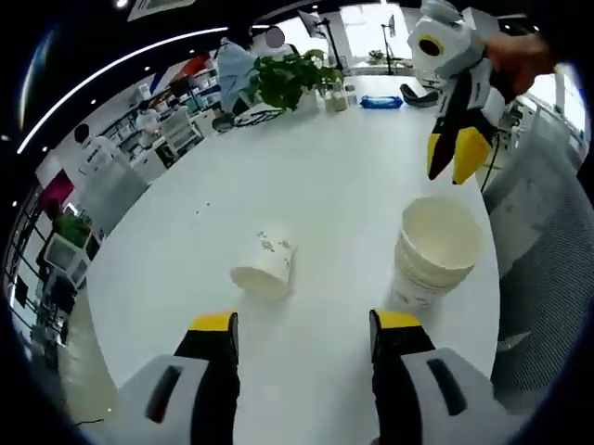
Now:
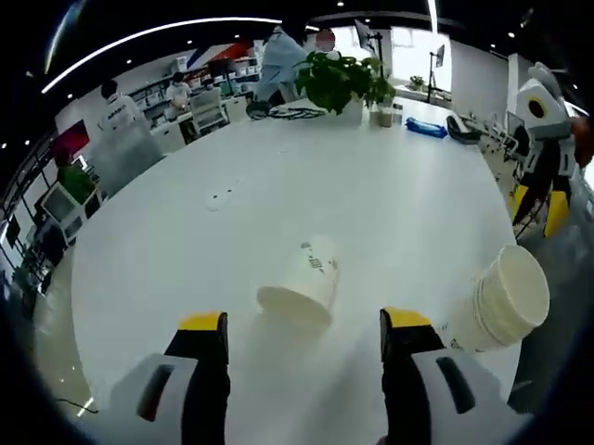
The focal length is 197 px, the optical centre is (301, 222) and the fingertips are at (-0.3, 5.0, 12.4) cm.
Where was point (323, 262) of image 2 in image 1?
[273, 244]
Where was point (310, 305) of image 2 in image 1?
[266, 277]
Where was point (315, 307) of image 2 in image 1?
[270, 278]
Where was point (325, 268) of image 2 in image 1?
[275, 248]
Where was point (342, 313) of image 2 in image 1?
[302, 286]
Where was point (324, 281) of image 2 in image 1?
[275, 258]
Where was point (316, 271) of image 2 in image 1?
[268, 251]
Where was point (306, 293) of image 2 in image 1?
[261, 268]
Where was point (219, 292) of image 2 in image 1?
[213, 293]
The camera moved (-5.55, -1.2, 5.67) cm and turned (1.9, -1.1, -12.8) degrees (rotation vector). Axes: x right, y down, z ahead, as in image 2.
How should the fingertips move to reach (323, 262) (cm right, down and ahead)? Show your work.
Same point in image 1: (273, 244)
Lens distortion: small
Without the rotation = (273, 244) rotated by (-1.9, 1.1, 12.8) degrees = (272, 244)
Disparity in x = 272 − 323 = -51 px
Pixels from centre = 272 − 301 = -29 px
Depth = (focal length × move right − pixels from centre × move ahead) ÷ disparity = (197 × (-5.55) − (-29) × 5.67) ÷ (-51) = (-1093.35 − (-164.43)) ÷ (-51) = -928.92 ÷ (-51) = 18.2 cm
Right of the camera = (x − centre x) × depth ÷ focal length = (323 − 301) × 18.2 ÷ 197 = 2.0 cm
Down from the camera = (y − centre y) × depth ÷ focal length = (262 − 222) × 18.2 ÷ 197 = 3.7 cm
Offset = (right, down, depth) − fingertips = (2.0, 3.7, 18.2) − (-0.3, 5.0, 12.4) = (2.3, -1.3, 5.8) cm
Would closing now pinch that exact spot? no
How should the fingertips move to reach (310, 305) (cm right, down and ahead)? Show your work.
Same point in image 1: (266, 277)
Lens distortion: small
Without the rotation = (266, 277) rotated by (-1.9, 1.1, 12.8) degrees = (257, 275)
Disparity in x = 257 − 310 = -53 px
Pixels from centre = 257 − 301 = -44 px
Depth = (focal length × move right − pixels from centre × move ahead) ÷ disparity = (197 × (-5.55) − (-44) × 5.67) ÷ (-53) = (-1093.35 − (-249.48)) ÷ (-53) = -843.87 ÷ (-53) = 15.9 cm
Right of the camera ≈ 0.8 cm
Down from the camera ≈ 7.2 cm
Offset = (right, down, depth) − fingertips = (0.8, 7.2, 15.9) − (-0.3, 5.0, 12.4) = (1.1, 2.2, 3.5) cm
Would closing now pinch that exact spot? no
